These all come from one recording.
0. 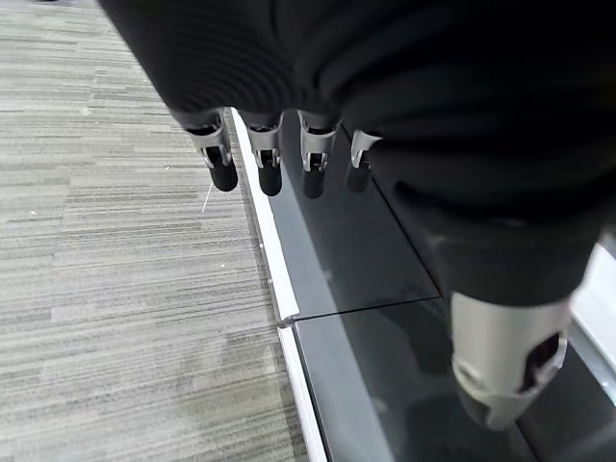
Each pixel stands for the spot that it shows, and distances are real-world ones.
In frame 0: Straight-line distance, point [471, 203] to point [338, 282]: 51 cm.
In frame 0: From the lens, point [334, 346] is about 49 cm away.
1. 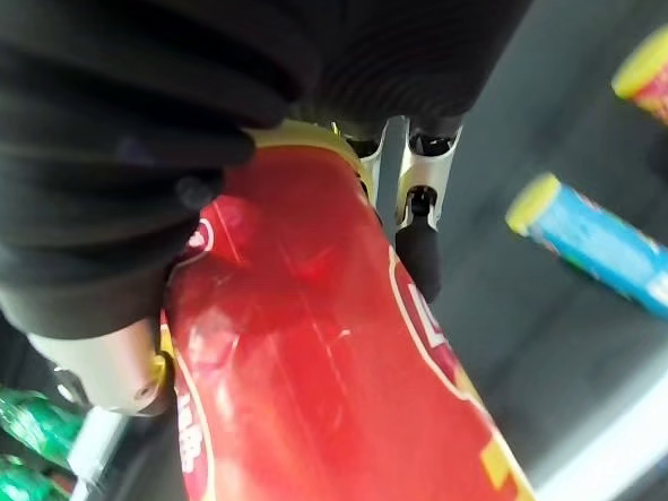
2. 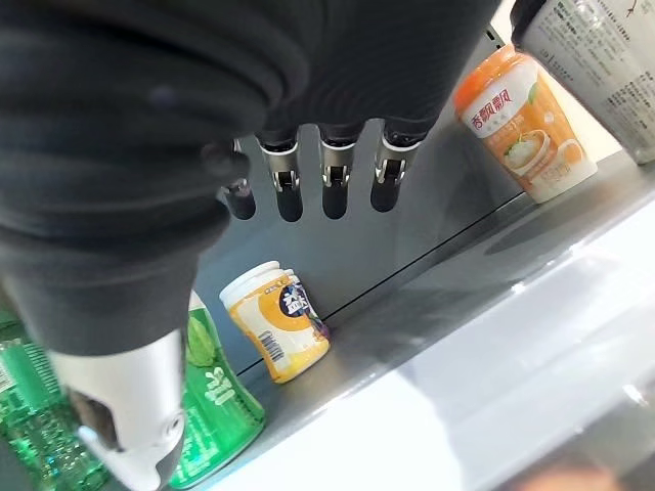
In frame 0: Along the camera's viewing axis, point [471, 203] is 6 cm out.
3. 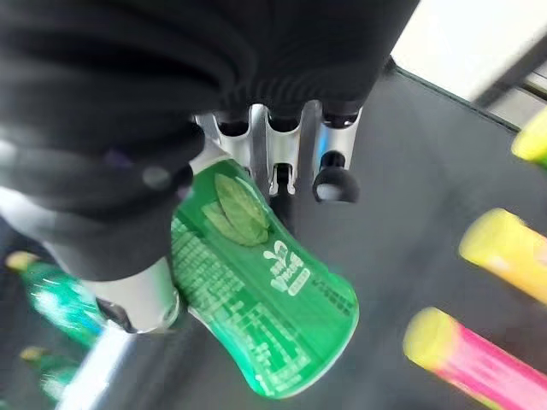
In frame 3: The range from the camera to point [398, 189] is 51 cm.
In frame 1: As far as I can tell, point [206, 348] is 8 cm from the camera.
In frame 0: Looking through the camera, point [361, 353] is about 49 cm away.
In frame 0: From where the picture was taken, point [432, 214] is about 7 cm away.
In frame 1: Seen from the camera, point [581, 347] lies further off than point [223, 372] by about 35 cm.
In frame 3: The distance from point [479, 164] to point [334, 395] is 50 cm.
